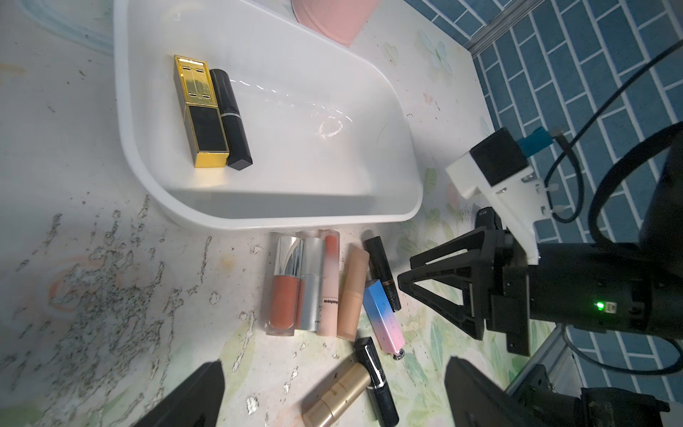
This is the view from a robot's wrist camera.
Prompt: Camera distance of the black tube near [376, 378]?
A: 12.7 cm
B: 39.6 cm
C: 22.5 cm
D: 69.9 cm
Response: C: 22.5 cm

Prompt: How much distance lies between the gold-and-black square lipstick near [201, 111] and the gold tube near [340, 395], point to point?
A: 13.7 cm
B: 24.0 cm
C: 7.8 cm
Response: B: 24.0 cm

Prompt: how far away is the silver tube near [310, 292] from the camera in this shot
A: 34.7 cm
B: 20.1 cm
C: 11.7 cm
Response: B: 20.1 cm

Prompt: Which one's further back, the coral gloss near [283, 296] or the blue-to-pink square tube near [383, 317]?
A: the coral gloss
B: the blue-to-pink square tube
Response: B: the blue-to-pink square tube

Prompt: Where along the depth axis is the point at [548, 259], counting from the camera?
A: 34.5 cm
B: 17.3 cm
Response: B: 17.3 cm

